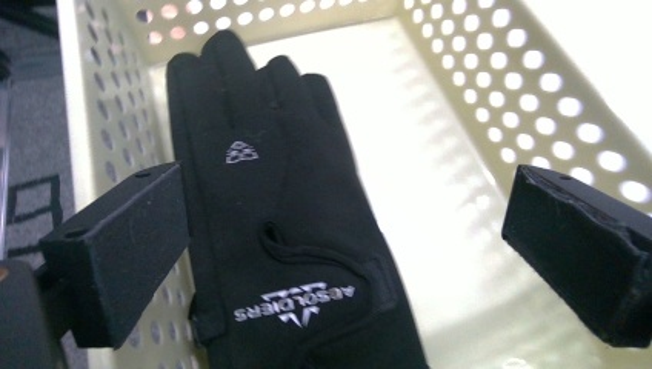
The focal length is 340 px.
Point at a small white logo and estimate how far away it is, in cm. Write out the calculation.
Position in the image: (308, 295)
Endpoints: (238, 321), (352, 294)
Size in the image = sqrt((352 - 238)^2 + (321 - 294)^2) = 117 px
Real size ≈ 4.9 cm
Depth = focal length * real size / size in the image = 340 * 4.9 / 117 = 14.2 cm
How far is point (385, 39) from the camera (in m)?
0.250
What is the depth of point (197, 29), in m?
0.221
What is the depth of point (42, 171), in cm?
86.2
